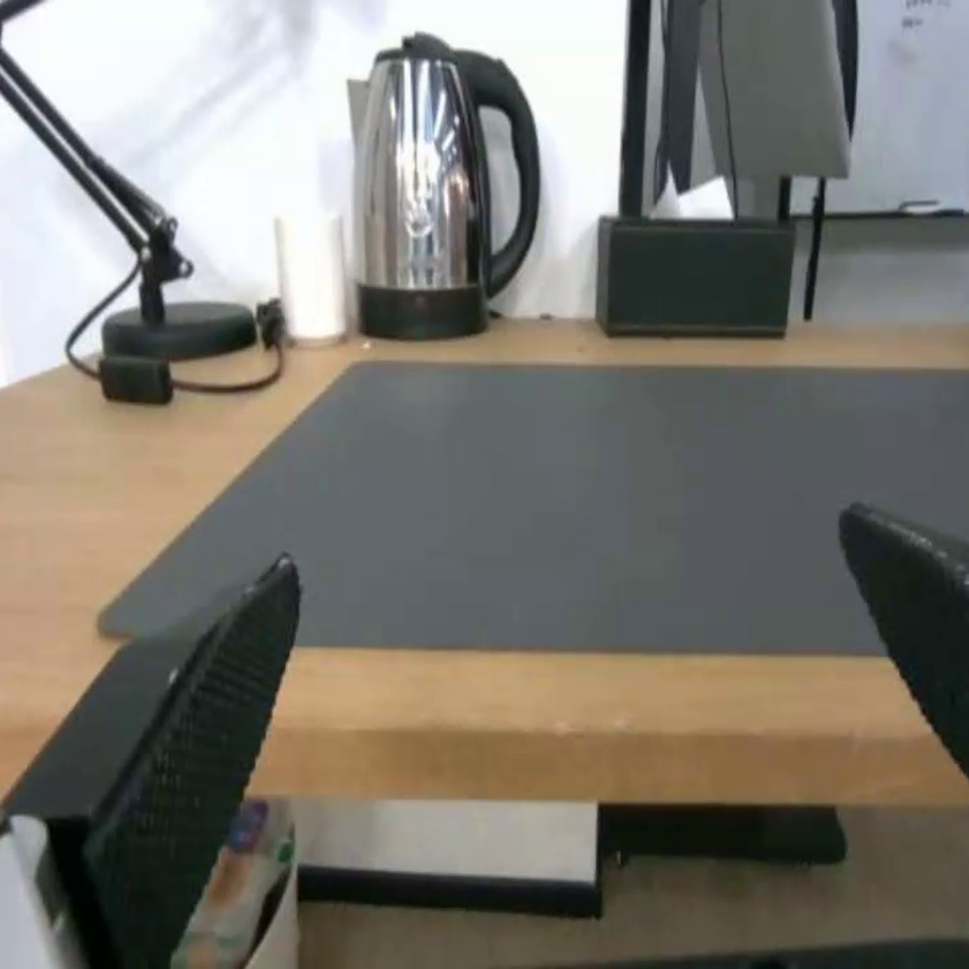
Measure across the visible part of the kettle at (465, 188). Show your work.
Physical span ≈ 20.4 cm
Edge pixels: (354, 184), (538, 191)
Span in pixels = √((538 − 354)² + (191 − 184)²) = 184 px
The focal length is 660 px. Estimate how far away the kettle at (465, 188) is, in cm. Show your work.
Distance from the camera = focal length × physical span ÷ span in pixels = 660 × 20.4 ÷ 184 = 73.2 cm
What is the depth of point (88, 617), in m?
0.25
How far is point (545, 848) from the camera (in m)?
1.07
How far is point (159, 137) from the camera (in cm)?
80.9
